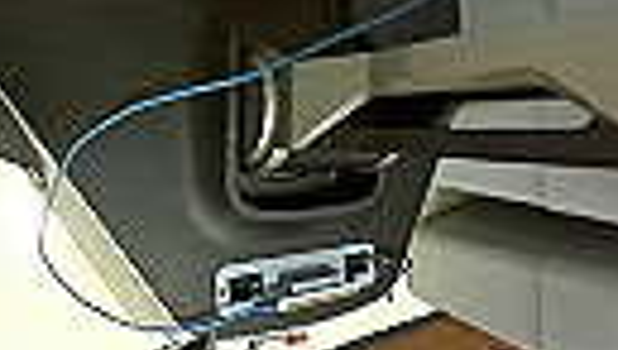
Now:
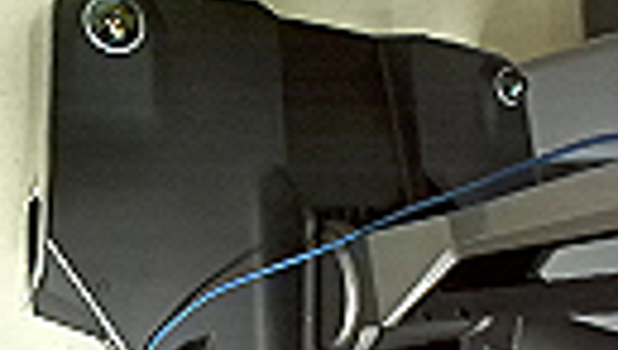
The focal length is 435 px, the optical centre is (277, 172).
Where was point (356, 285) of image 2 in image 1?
[276, 95]
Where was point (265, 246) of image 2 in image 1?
[190, 69]
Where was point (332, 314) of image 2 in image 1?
[253, 125]
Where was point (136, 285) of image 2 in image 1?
[56, 91]
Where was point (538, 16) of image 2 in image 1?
out of view
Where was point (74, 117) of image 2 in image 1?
out of view
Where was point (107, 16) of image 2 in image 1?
out of view
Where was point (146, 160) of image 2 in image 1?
out of view
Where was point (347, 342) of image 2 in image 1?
[266, 149]
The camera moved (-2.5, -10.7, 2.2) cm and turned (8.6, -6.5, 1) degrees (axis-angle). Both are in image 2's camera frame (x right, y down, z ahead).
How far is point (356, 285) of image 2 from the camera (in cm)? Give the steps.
Same point in image 1: (276, 95)
Lens distortion: small
With the camera's turn undone = (276, 95) rotated by (-8.6, 6.5, -1) degrees = (325, 160)
Shift in y = 160 − 285 = -125 px
Pixels from centre = 160 − 172 = -12 px
Depth = (focal length × move down − pixels from centre × move ahead) / shift = (435 × (-10.7) − (-12) × 2.2) / (-125) = (-4654.5 − (-26.4)) / (-125) = -4628.1 / (-125) = 37.0 cm
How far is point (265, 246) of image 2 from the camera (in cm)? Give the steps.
Same point in image 1: (190, 69)
Lens distortion: small
With the camera's turn undone = (190, 69) rotated by (-8.6, 6.5, -1) degrees = (241, 138)
Shift in y = 138 − 246 = -108 px
Pixels from centre = 138 − 172 = -34 px
Depth = (focal length × move down − pixels from centre × move ahead) / shift = (435 × (-10.7) − (-34) × 2.2) / (-108) = (-4654.5 − (-74.8)) / (-108) = -4579.7 / (-108) = 42.4 cm
